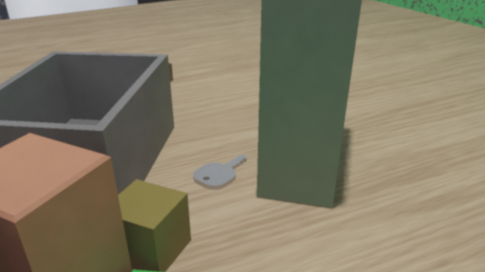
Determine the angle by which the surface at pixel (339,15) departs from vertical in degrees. 0
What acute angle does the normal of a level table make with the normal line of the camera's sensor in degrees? 62
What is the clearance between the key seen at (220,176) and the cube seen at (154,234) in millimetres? 44
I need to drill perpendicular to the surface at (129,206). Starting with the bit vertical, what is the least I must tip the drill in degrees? 0
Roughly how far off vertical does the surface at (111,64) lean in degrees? 0
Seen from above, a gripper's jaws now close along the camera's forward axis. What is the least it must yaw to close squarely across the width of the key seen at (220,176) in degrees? 51
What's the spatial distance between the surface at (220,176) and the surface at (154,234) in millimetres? 86
